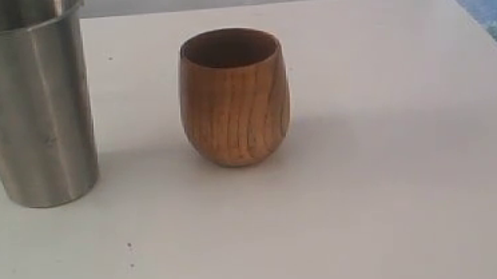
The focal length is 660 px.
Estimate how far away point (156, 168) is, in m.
0.48
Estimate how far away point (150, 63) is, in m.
0.64
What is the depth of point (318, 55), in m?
0.64
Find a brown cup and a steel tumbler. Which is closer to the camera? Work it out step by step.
Brown cup: at (233, 96), depth ≈ 43.2 cm
Steel tumbler: at (16, 94), depth ≈ 38.2 cm
Comparison: 38.2 < 43.2
Answer: steel tumbler
